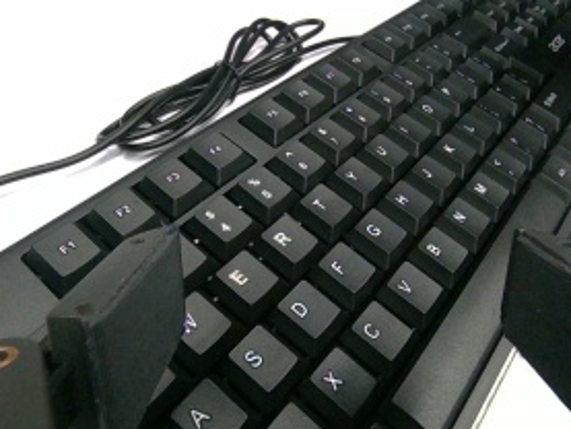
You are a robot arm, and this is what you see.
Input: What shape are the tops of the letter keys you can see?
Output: The tops of the letter keys are roughly square.
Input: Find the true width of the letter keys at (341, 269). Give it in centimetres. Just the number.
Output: 1.7
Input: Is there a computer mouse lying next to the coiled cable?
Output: No, there is no computer mouse next to the cable.
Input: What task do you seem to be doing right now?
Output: I seem to be reaching over a computer keyboard, perhaps to press a key or pick something up.
